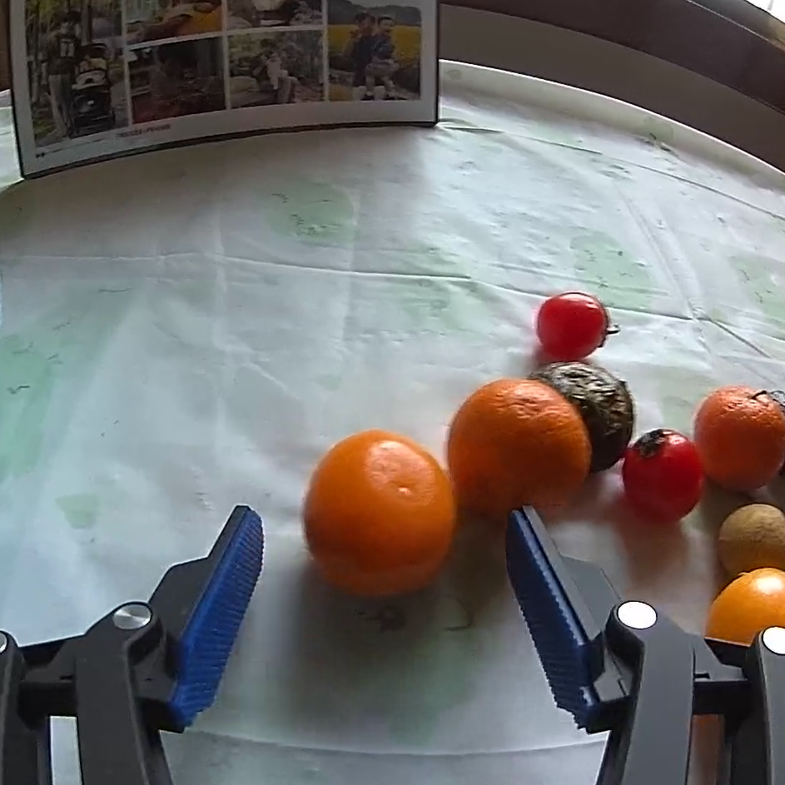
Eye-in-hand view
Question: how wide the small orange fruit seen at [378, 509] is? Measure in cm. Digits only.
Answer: 3.5

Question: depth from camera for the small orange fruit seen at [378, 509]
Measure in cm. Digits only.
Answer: 10.7

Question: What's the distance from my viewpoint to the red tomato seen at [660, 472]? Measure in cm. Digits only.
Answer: 13.5

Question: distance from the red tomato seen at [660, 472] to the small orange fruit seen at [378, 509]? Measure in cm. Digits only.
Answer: 8.8

